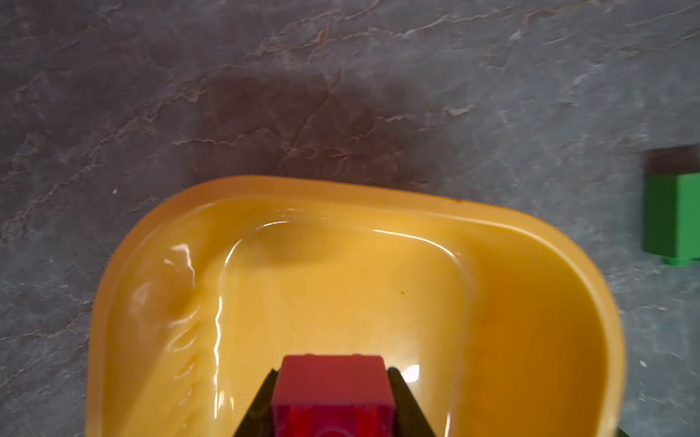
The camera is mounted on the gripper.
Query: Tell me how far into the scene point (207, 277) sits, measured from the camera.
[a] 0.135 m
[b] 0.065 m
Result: [a] 0.135 m
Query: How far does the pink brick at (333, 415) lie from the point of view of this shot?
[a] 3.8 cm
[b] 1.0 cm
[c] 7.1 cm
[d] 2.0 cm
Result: [c] 7.1 cm
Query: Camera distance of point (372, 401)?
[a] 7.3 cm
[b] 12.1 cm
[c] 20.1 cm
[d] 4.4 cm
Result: [a] 7.3 cm
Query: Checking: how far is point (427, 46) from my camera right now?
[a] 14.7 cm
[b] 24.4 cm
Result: [a] 14.7 cm
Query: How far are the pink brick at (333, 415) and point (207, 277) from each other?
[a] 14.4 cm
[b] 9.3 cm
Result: [b] 9.3 cm
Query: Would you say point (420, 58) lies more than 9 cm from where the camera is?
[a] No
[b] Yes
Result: [b] Yes
